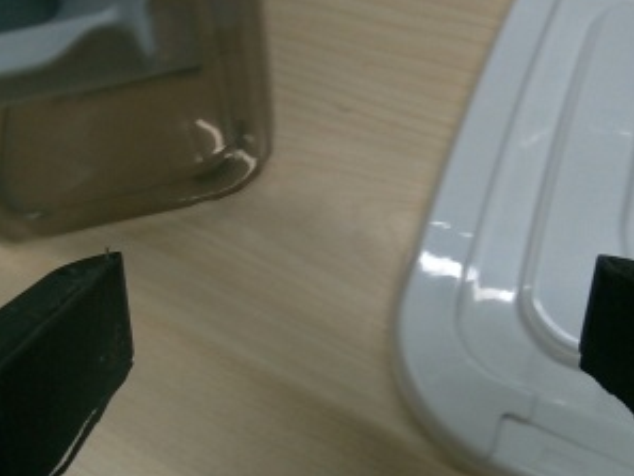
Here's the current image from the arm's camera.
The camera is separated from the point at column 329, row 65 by 21 centimetres.
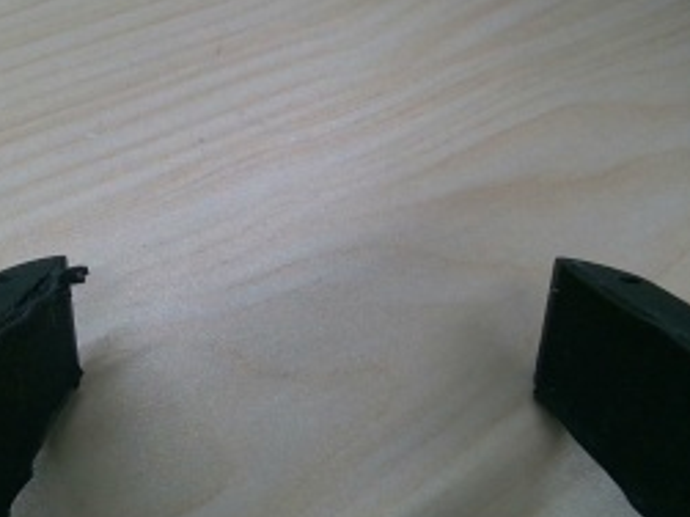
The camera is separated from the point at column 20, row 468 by 7 centimetres.
